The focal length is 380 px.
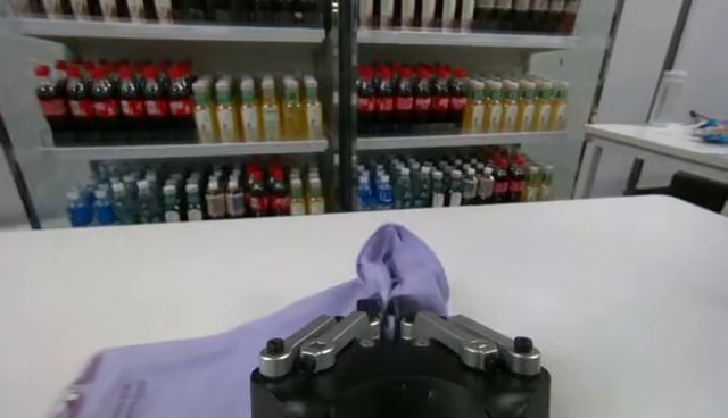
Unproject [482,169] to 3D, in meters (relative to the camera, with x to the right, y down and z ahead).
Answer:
(0.495, -0.188, 1.563)

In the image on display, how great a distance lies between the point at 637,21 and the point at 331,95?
1.905m

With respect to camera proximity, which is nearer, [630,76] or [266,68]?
[266,68]

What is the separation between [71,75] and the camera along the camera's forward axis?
1.126 meters

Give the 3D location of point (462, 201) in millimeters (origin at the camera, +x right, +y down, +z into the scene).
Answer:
(407, -55, 1553)

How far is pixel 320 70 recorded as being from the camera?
1321 mm

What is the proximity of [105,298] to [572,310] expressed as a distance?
0.492 m

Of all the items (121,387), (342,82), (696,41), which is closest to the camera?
(121,387)

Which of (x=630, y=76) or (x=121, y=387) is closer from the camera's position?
(x=121, y=387)

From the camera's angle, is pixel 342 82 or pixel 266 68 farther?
pixel 266 68

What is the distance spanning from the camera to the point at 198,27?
3.630ft

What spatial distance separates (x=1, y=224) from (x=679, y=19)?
367.6cm

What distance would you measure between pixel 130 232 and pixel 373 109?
98.5cm

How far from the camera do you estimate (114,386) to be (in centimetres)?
29.1

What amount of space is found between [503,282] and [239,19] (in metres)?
1.145

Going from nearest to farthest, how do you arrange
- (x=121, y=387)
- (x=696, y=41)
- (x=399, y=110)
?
(x=121, y=387) → (x=399, y=110) → (x=696, y=41)

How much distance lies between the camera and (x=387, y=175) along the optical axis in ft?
5.011

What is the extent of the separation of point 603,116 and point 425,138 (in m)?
1.508

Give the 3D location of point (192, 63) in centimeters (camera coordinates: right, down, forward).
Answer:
(-64.0, -56.8, 139.2)

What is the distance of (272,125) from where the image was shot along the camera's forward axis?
1277mm

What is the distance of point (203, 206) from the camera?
1341mm

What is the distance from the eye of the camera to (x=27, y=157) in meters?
1.110

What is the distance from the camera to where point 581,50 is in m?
1.417
